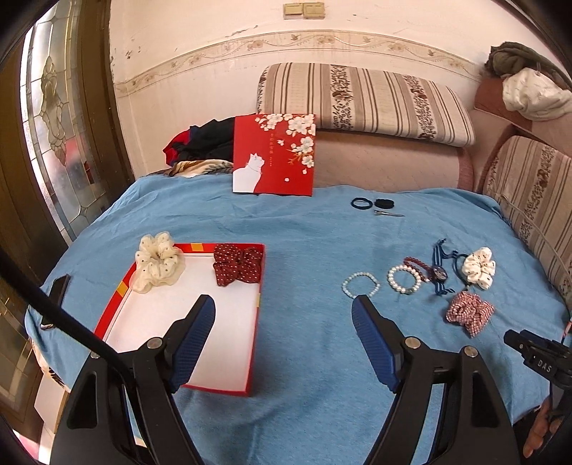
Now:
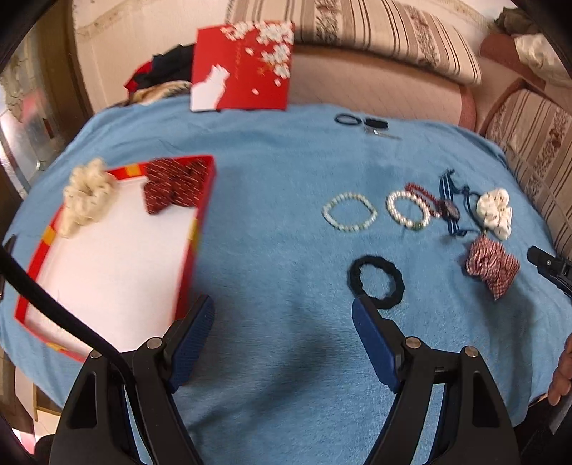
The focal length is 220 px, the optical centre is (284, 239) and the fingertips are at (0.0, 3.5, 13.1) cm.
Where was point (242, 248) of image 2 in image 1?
[290, 312]
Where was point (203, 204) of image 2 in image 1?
[260, 281]
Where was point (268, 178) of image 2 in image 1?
[304, 262]
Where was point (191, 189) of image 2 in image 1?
[251, 270]
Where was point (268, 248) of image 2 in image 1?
[306, 312]
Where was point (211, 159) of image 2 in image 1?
[263, 247]
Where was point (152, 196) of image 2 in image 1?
[221, 273]
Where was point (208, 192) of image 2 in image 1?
[263, 272]
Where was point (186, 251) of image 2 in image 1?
[254, 314]
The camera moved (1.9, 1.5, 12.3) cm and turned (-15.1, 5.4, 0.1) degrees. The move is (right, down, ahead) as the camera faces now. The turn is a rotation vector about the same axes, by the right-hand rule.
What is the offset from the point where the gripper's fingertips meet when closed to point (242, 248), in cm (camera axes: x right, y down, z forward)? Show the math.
Same point in image 1: (290, 312)
Lens distortion: too large to triangulate
Depth ≈ 21.8 cm
Right of the camera = (x - centre x) · depth / focal length = (242 - 284) · 21.8 / 220 = -4.2 cm
Down from the camera = (y - centre y) · depth / focal length = (248 - 239) · 21.8 / 220 = 0.9 cm
From the fingertips = (right, down, depth) - fingertips = (-4.2, 0.9, 21.8) - (0.0, 3.5, 13.1) = (-4.2, -2.6, 8.7) cm
Between the fingers? no
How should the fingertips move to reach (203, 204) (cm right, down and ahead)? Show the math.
Same point in image 1: (260, 281)
Lens distortion: too large to triangulate
Depth ≈ 22.7 cm
Right of the camera ≈ -8.9 cm
Down from the camera ≈ -3.9 cm
From the fingertips = (right, down, depth) - fingertips = (-8.9, -3.9, 22.7) - (0.0, 3.5, 13.1) = (-8.9, -7.4, 9.6) cm
Between the fingers? no
